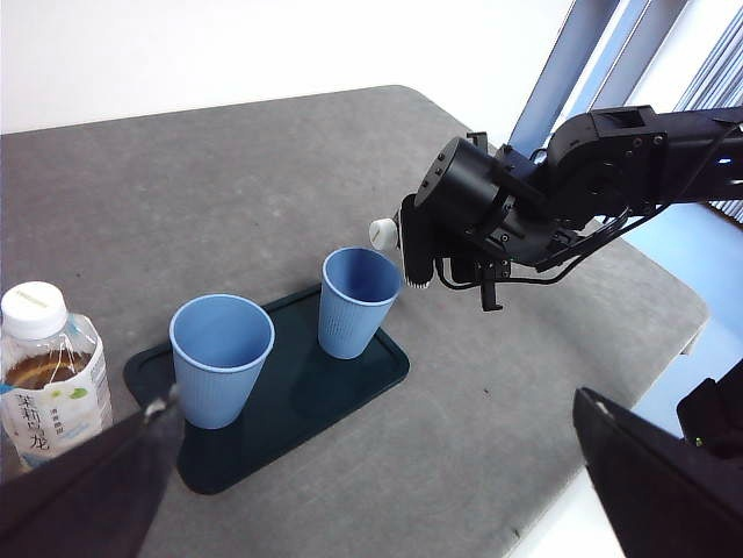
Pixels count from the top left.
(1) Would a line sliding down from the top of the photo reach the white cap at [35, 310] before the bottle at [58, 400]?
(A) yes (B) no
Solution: A
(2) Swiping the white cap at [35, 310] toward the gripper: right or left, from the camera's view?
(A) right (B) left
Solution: A
